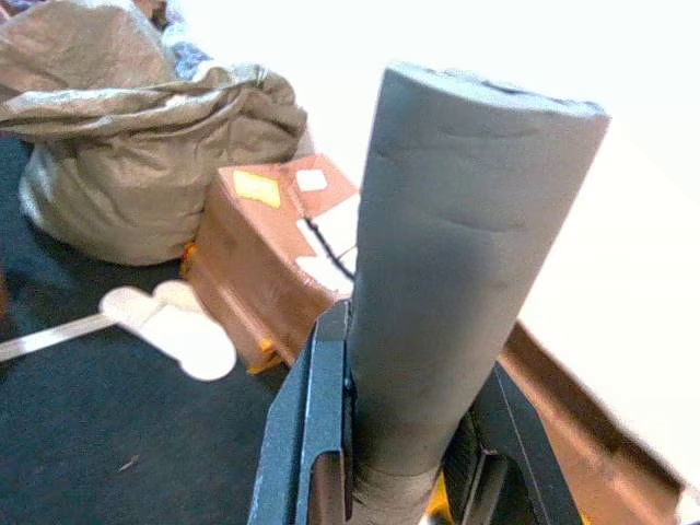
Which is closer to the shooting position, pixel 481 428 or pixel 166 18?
pixel 481 428

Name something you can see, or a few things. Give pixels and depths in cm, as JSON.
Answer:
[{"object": "thick grey broom handle", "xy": [459, 252], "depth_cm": 5.5}]

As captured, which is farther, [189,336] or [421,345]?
[189,336]

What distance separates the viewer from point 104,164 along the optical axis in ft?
2.663

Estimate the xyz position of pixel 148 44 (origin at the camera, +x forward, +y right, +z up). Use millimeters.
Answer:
(867, -393, 419)

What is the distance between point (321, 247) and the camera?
893 mm

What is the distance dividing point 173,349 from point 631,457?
0.830 meters

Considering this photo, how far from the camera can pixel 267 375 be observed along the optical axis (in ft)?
3.102

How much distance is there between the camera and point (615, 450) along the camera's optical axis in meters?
0.694

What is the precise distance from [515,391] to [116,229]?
3.116ft

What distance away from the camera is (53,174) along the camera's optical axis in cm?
85.0

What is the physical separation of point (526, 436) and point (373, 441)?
24 millimetres

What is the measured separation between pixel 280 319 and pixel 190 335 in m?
0.218

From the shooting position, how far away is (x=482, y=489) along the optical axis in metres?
0.071

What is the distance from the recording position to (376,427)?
72 millimetres

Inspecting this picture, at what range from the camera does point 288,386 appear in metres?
0.077

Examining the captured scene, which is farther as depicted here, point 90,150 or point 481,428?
point 90,150

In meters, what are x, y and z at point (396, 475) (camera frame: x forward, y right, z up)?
(0.080, 0.008, -0.039)
